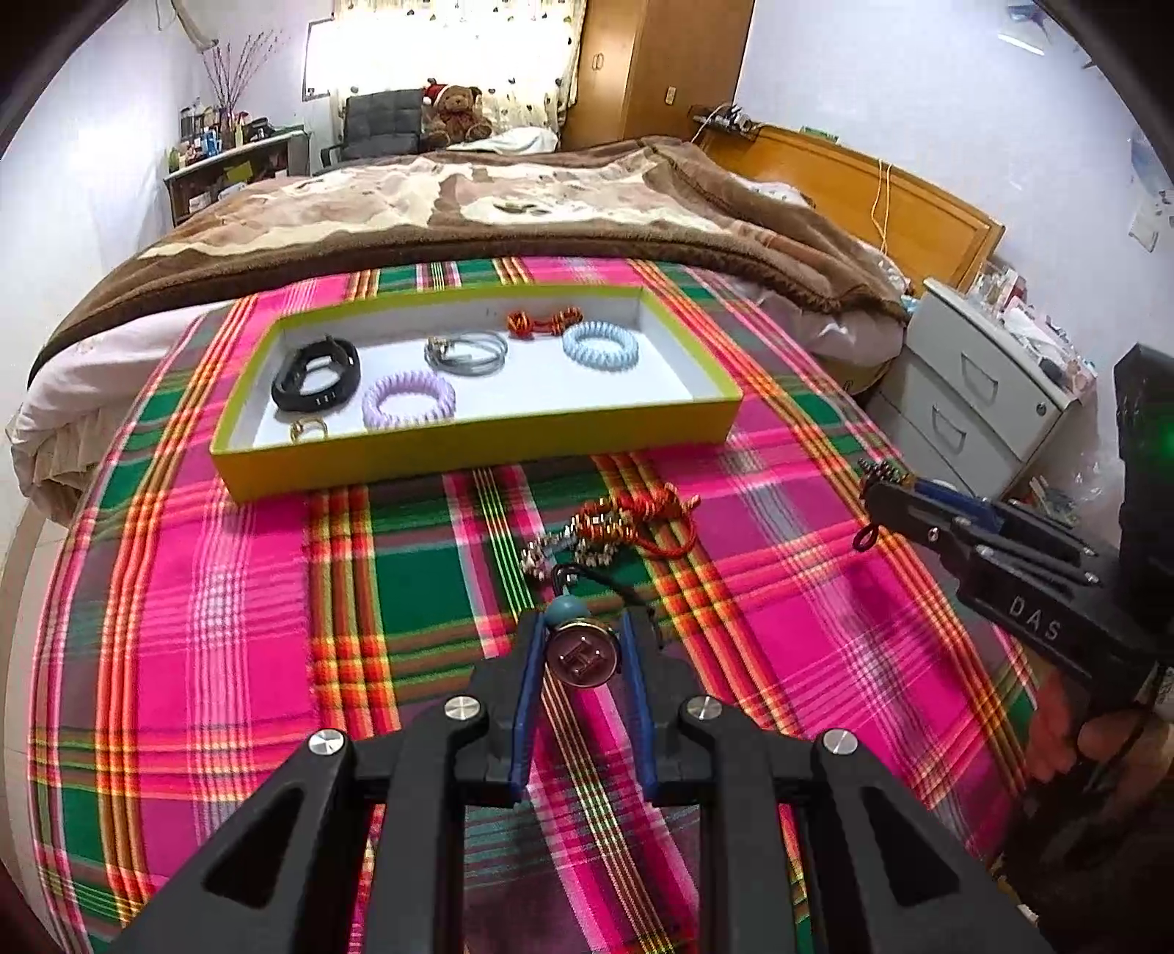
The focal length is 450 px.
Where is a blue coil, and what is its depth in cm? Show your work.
Position in the image: (601, 346)
Edge pixels: (561, 336), (641, 356)
Size in the image = √((641 − 561)² + (356 − 336)²) = 82 px
Physical size ≈ 5.7 cm
Depth = focal length × physical size ÷ size in the image = 450 × 5.7 ÷ 82 = 31.3 cm
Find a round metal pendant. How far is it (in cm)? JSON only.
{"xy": [584, 654], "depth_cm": 11.2}
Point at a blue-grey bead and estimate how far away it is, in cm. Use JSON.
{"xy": [566, 608], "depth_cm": 12.0}
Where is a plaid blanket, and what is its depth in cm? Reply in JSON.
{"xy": [219, 588], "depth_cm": 15.1}
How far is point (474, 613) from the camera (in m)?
0.170
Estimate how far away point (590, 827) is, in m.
0.122
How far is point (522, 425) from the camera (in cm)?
20.2
